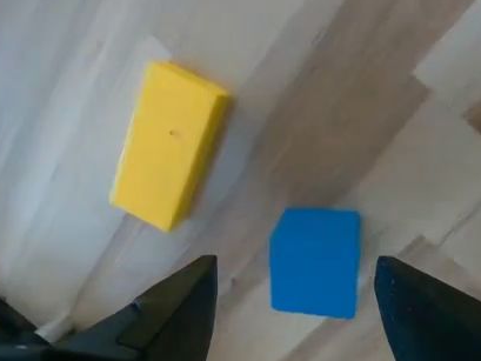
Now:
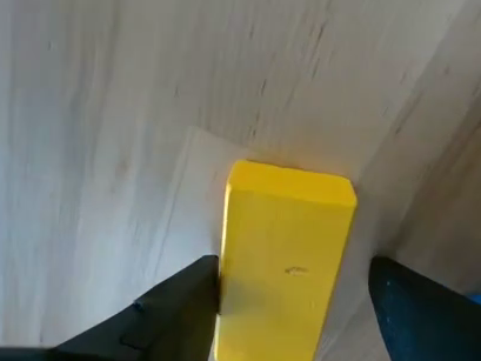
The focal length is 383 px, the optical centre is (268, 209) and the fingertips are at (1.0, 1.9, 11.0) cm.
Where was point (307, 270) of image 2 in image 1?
[186, 136]
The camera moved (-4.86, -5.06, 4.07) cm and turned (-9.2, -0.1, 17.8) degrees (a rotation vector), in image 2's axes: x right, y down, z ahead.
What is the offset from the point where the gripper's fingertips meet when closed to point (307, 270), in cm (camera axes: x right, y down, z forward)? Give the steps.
Same point in image 1: (186, 136)
Lens distortion: small
With the camera's turn undone = (186, 136) rotated by (9.2, 0.1, -17.8) degrees = (155, 101)
Shift in y = 101 - 270 = -169 px
Pixels from centre = 101 - 209 = -108 px
Depth = (focal length · move down - pixels from centre · move ahead) / shift = (383 · (-5.06) - (-108) · 4.07) / (-169) = (-1937.98 - (-439.56)) / (-169) = -1498.42 / (-169) = 8.9 cm
Right of the camera = (x - centre x) · depth / focal length = (307 - 268) · 8.9 / 383 = 0.9 cm
Down from the camera = (y - centre y) · depth / focal length = (270 - 209) · 8.9 / 383 = 1.4 cm
Offset = (right, down, depth) - fingertips = (0.9, 1.4, 8.9) - (1.0, 1.9, 11.0) = (-0.1, -0.5, -2.1) cm
Between the fingers? maybe
